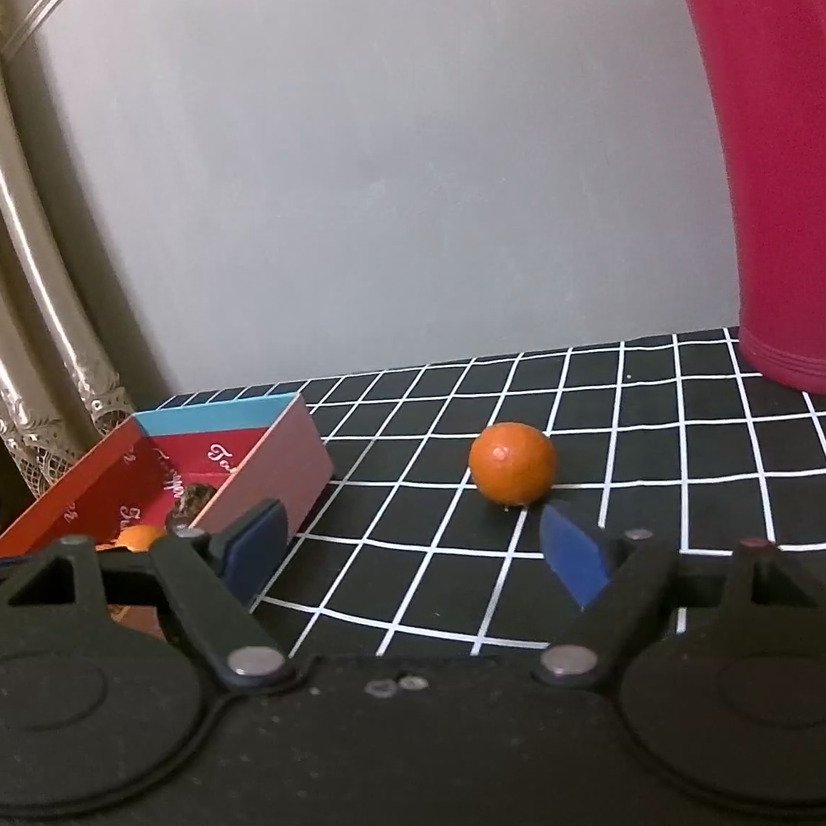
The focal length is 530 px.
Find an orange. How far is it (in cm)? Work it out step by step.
Location: (511, 457)
Edge pixels: (468, 464), (556, 464)
Size in the image = 556 − 468 = 88 px
Actual size ≈ 4.2 cm
Distance from the camera = focal length × actual size ÷ size in the image = 530 × 4.2 ÷ 88 = 25.3 cm
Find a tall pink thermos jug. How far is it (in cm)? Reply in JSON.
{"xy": [820, 125], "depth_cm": 17.6}
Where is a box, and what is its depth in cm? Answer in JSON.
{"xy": [245, 472], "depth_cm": 25.4}
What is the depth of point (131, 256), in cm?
56.8
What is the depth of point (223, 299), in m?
0.54
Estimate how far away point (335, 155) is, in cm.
41.7
